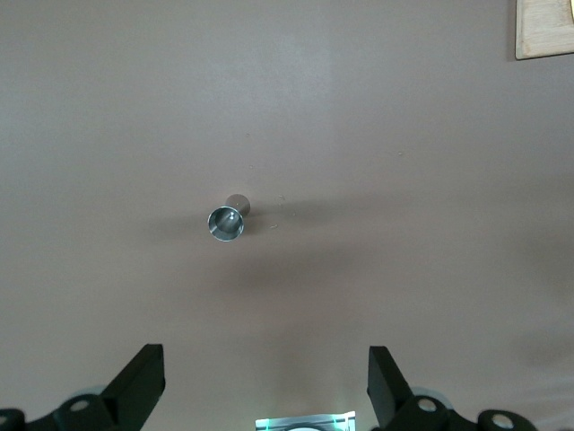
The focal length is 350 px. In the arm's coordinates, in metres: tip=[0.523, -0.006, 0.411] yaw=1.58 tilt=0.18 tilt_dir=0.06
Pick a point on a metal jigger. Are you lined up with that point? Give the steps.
Metal jigger: at (226, 220)
Spot straight below the gripper: (281, 188)
Gap right in the image ≈ -0.076 m
Gap up in the image ≈ -0.027 m
Image right, in the arm's axes = (cos(yaw), sin(yaw)) = (cos(1.58), sin(1.58)) = (-0.009, 1.000)
Image up, in the arm's axes = (-sin(yaw), cos(yaw)) = (-1.000, -0.009)
Move = gap right × image right + gap up × image up = -0.076 × (-0.009, 1.000) + (-0.027) × (-1.000, -0.009) = (0.028, -0.076) m
Goal = tip + move = (0.523, -0.006) + (0.028, -0.076) = (0.551, -0.082) m
Length of the move = √(0.028² + (-0.076)²) = 0.081 m
Lined up (within 0.02 m)? 0.081 ≥ 0.02, so no
